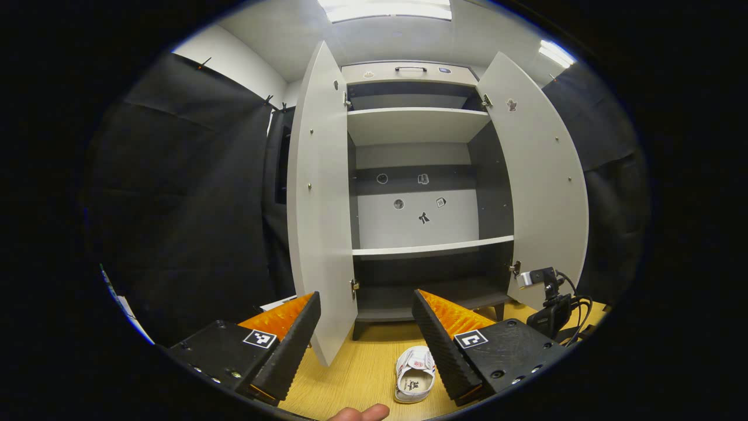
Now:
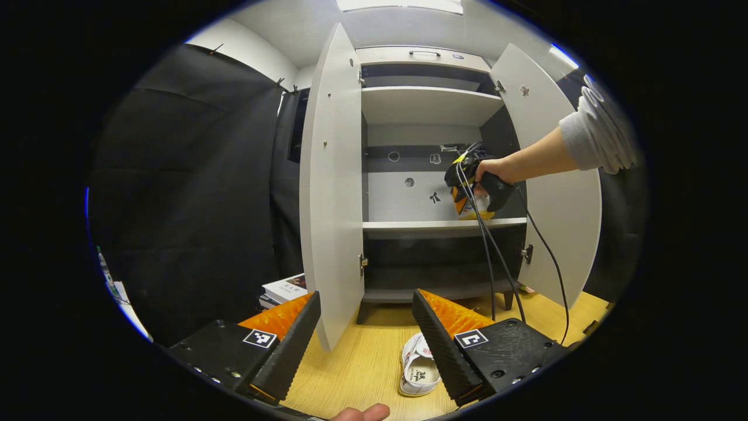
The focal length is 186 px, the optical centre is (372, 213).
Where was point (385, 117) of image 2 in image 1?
[372, 138]
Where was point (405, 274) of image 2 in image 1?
[397, 293]
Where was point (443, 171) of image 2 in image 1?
[431, 190]
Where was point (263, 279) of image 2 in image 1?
[259, 299]
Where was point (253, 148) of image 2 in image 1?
[244, 169]
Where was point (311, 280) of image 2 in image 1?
hidden
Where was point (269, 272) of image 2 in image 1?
[265, 293]
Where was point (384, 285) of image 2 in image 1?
[377, 305]
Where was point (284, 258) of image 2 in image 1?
[279, 279]
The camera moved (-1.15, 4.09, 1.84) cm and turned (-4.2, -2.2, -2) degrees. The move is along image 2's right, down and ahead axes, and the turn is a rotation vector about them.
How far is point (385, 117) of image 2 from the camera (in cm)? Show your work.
Match in image 1: (372, 138)
Lens distortion: too large to triangulate
Estimated depth ≈ 62.9 cm
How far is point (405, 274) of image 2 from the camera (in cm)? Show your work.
Match in image 1: (397, 293)
Lens distortion: too large to triangulate
Estimated depth ≈ 55.8 cm
